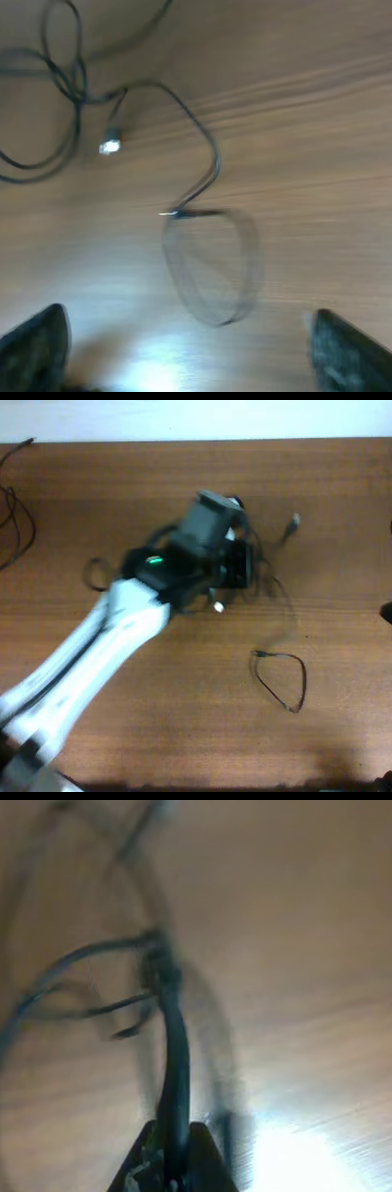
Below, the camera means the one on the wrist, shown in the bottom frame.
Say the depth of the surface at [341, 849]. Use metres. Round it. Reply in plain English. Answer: The photo places the surface at [341, 849] at a depth of 0.39 metres.
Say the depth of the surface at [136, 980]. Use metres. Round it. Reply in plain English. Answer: The photo places the surface at [136, 980] at a depth of 0.31 metres.
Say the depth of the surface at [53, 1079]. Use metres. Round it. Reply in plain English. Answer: The photo places the surface at [53, 1079] at a depth of 0.28 metres.
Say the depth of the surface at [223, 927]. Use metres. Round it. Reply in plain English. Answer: The photo places the surface at [223, 927] at a depth of 0.34 metres.
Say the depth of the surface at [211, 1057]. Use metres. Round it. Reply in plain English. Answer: The photo places the surface at [211, 1057] at a depth of 0.33 metres.
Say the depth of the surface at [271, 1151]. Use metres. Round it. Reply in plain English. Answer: The photo places the surface at [271, 1151] at a depth of 0.34 metres.
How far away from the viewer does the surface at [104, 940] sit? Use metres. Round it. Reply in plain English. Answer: The range from the camera to the surface at [104, 940] is 0.30 metres.
